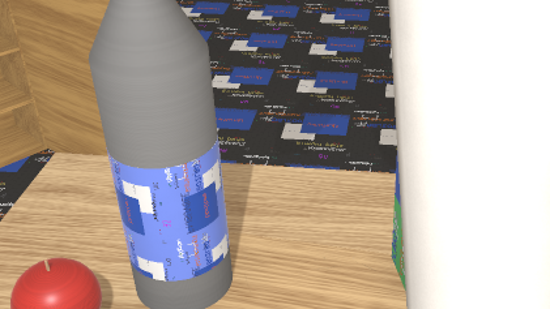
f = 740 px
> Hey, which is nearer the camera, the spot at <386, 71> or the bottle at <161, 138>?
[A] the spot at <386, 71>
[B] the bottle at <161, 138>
B
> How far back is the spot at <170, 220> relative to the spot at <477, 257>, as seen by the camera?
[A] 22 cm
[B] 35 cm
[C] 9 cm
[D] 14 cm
B
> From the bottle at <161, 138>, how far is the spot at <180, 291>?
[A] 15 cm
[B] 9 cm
A
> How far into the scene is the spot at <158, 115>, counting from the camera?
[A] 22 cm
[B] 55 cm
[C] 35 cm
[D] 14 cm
B
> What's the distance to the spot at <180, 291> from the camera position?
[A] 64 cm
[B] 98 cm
A
